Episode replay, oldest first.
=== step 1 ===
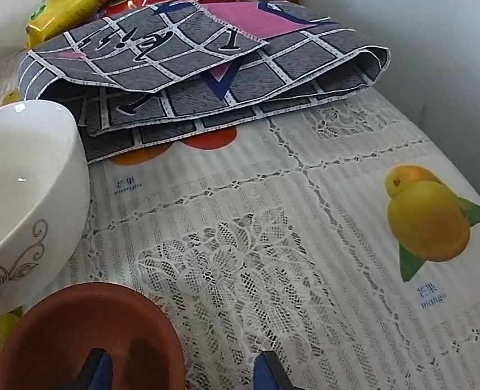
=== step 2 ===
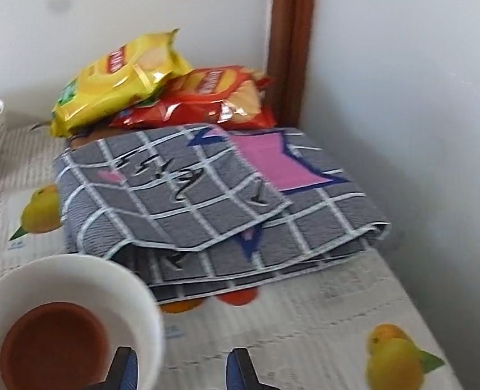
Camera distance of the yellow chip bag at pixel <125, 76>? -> 37.3 centimeters
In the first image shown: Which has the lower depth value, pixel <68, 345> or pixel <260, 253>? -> pixel <68, 345>
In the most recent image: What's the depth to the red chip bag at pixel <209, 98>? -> 39.8 centimeters
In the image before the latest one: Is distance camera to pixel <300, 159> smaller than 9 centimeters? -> no
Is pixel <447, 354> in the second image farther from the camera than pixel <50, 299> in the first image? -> yes
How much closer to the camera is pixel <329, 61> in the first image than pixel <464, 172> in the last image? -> 12.3 centimeters
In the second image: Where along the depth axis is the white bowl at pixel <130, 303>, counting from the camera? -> 18.5 centimeters
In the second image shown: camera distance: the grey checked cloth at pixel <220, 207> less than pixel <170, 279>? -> no
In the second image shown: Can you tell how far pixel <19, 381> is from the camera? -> 14.5 centimeters
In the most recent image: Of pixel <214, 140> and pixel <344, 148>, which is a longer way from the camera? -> pixel <344, 148>
